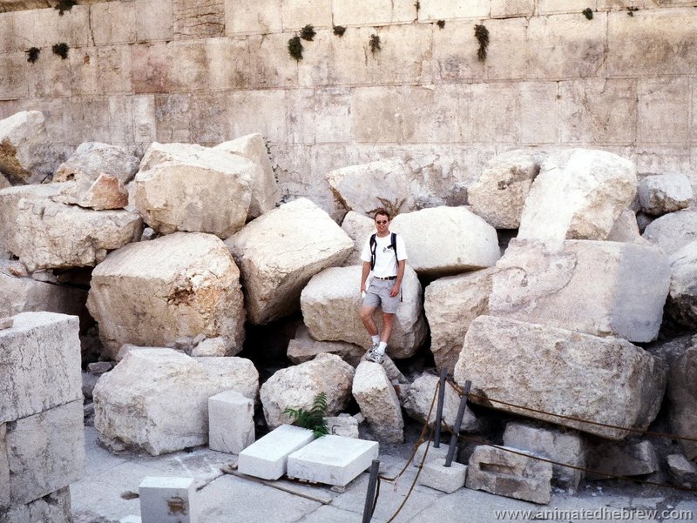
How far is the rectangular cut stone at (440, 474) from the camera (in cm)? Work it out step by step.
Opposite edges: (422, 469), (465, 481)
Physical span ≈ 32.0 cm
Span in pixels = √((465 − 422)² + (481 − 469)²) = 45 px
Focal length ≈ 840 px
Depth = focal length × physical span ÷ span in pixels = 840 × 32.0 ÷ 45 = 597.3 cm
